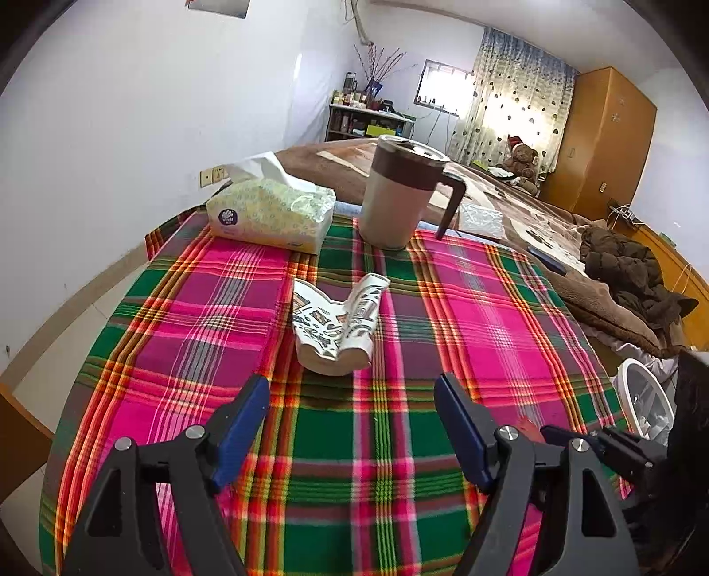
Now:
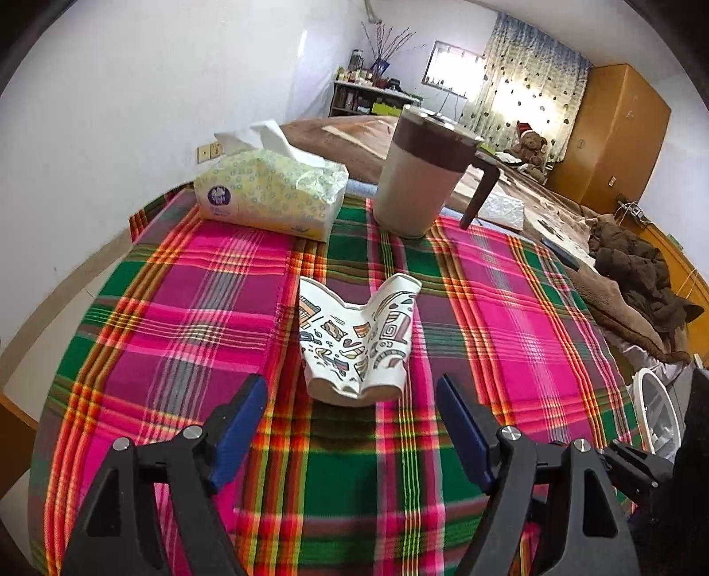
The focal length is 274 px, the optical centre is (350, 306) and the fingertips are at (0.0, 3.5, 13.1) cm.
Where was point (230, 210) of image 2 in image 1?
[237, 229]
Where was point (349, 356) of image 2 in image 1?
[331, 335]
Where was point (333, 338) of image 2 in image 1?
[319, 323]
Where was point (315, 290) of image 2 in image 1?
[307, 289]
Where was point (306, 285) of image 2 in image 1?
[299, 285]
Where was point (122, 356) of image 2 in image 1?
[151, 340]
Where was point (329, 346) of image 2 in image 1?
[315, 327]
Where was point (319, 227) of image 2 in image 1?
[311, 242]
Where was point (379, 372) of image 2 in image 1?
[350, 339]
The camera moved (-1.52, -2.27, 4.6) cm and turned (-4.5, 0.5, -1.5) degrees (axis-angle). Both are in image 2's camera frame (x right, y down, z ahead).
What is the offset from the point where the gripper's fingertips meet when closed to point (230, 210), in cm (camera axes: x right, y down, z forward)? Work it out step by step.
In image 1: (237, 229)
Lens distortion: too large to triangulate
Depth by eye ≈ 22.0 cm
Right of the camera ≈ -10.9 cm
Down from the camera ≈ -8.7 cm
From the fingertips = (right, down, depth) − fingertips = (-10.9, -8.7, 22.0) − (0.0, 3.5, 13.1) = (-10.9, -12.2, 8.9) cm
Between the fingers? no
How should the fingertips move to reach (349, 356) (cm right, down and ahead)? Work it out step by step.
In image 1: (331, 335)
Lens distortion: small
Corrected for the turn = (331, 335) rotated by (4.5, -0.5, 1.5) degrees = (328, 313)
Disparity in y = 313 − 356 = -43 px
Pixels from centre = 313 − 306 = 7 px
Depth = (focal length × move down − pixels from centre × move ahead) / disparity = (274 × (-2.27) − 7 × 4.6) / (-43) = (-621.98 − 32.2) / (-43) = -654.18 / (-43) = 15.2 cm
Right of the camera = (x − centre x) × depth / focal length = (349 − 350) × 15.2 / 274 = -0.1 cm
Down from the camera = (y − centre y) × depth / focal length = (356 − 306) × 15.2 / 274 = 2.8 cm
From the fingertips = (right, down, depth) − fingertips = (-0.1, 2.8, 15.2) − (0.0, 3.5, 13.1) = (-0.1, -0.7, 2.1) cm
Between the fingers? no
